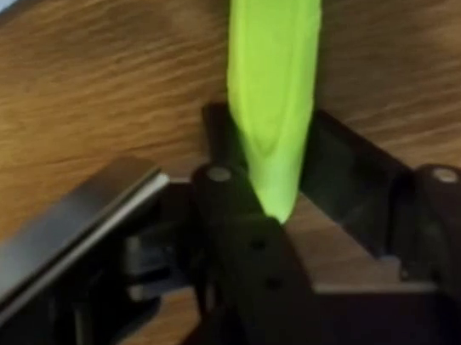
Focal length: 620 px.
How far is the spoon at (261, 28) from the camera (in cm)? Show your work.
Physical size ≈ 2.0 cm
Edges: (229, 27), (319, 32)
Size in the image = √((319 - 229)² + (32 - 27)²) = 90 px
Distance = focal length · physical size / size in the image = 620 · 2.0 / 90 = 13.8 cm
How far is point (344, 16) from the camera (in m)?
0.151
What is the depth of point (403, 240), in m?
0.122
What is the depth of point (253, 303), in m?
0.082
